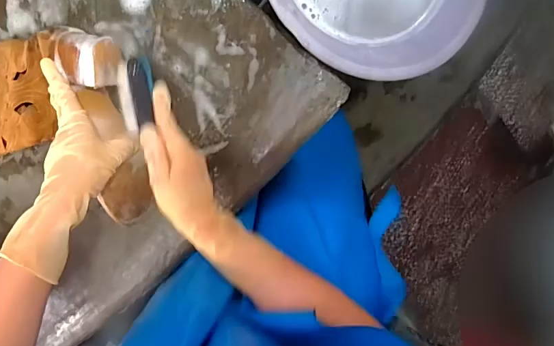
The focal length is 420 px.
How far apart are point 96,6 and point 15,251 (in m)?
0.299

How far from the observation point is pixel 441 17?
0.456 metres

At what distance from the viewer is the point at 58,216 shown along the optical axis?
0.349 meters

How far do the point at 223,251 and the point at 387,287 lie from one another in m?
0.244

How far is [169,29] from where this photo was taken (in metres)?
0.453

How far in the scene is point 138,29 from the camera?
17.71 inches

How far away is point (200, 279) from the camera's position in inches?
18.06

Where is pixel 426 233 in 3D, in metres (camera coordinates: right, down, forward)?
(0.542, 0.221, 1.421)

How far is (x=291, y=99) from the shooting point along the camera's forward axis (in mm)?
475

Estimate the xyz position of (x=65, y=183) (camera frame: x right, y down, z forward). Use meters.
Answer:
(-0.196, 0.014, 0.361)

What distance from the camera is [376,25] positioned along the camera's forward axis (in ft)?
1.615

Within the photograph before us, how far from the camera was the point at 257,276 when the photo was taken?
17.01 inches

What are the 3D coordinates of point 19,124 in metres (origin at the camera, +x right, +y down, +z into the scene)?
(-0.321, -0.056, 0.455)

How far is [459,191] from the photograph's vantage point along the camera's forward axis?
137.4cm
